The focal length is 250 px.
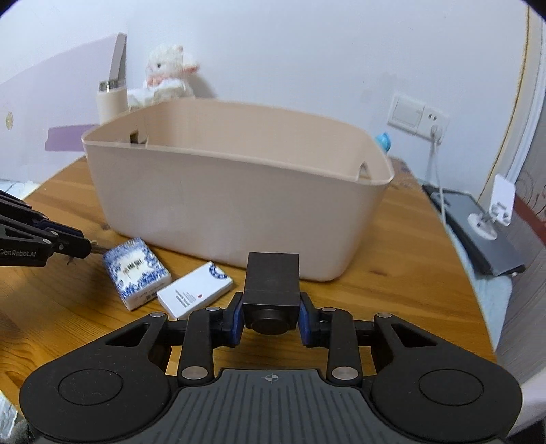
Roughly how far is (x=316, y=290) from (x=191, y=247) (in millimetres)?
124

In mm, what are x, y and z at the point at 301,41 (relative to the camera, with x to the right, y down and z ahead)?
(71, -476, 475)

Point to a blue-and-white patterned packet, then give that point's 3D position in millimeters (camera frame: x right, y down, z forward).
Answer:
(137, 270), at (-115, 26, 197)

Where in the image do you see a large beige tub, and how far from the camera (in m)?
[239, 205], 0.183 m

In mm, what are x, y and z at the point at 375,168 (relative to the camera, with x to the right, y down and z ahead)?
(102, -71, 231)

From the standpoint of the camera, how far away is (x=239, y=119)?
1.074 ft

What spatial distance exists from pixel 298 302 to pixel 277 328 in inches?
0.69

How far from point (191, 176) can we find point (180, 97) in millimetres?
483

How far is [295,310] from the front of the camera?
12.2 cm

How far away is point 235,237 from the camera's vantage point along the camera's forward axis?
0.207m

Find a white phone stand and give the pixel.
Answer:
[495, 208]

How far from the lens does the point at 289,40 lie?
477 millimetres

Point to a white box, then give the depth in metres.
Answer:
(196,292), 0.199 metres

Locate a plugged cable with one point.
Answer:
(433,137)

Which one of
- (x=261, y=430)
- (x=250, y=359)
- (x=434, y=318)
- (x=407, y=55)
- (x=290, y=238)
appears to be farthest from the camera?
(x=407, y=55)

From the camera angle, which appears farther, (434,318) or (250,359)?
(434,318)

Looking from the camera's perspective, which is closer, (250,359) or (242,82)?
(250,359)

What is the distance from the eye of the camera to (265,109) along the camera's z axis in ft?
1.035

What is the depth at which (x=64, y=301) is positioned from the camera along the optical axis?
17.8 centimetres

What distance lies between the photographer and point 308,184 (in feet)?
0.533

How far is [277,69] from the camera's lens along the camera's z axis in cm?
53.1

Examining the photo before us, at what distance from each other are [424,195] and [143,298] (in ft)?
1.686

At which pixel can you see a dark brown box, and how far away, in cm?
[272,290], 12.8 cm
